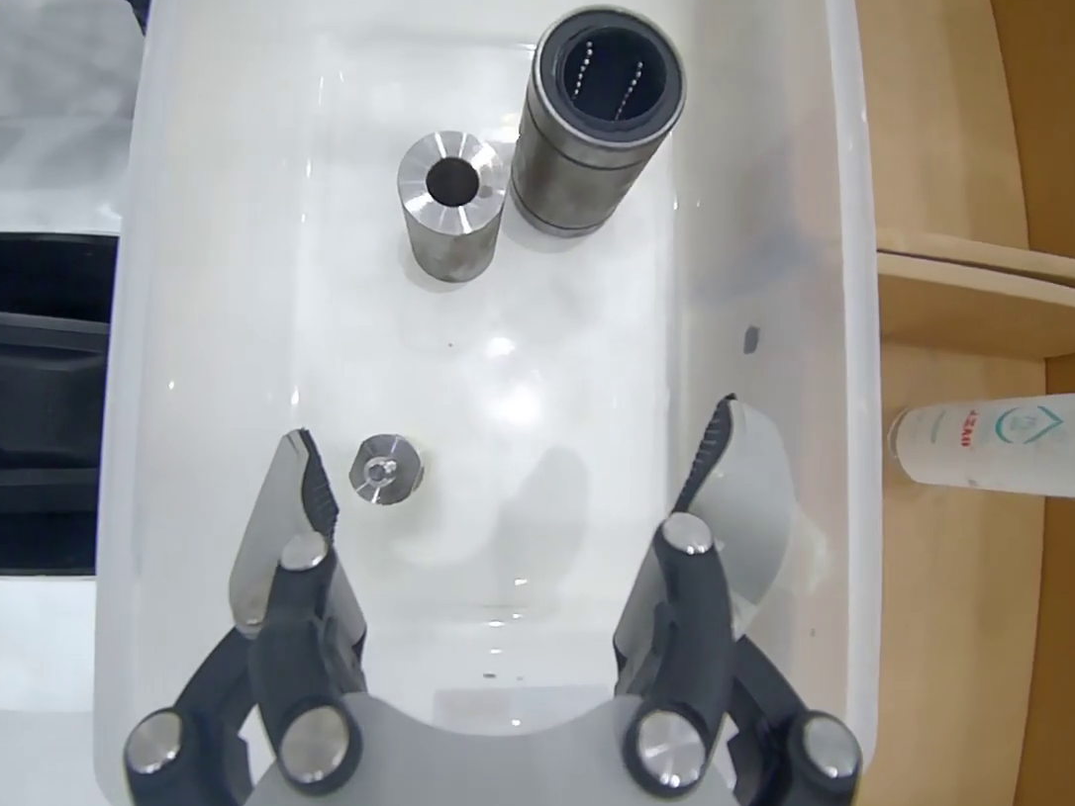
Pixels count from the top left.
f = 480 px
Side to side, the width of the small hexagonal steel fitting is about 2.4 cm.
